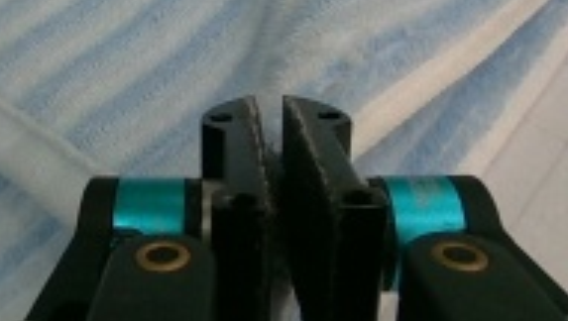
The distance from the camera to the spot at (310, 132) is 9 cm.
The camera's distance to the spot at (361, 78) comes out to 15 cm.
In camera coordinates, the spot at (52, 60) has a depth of 17 cm.
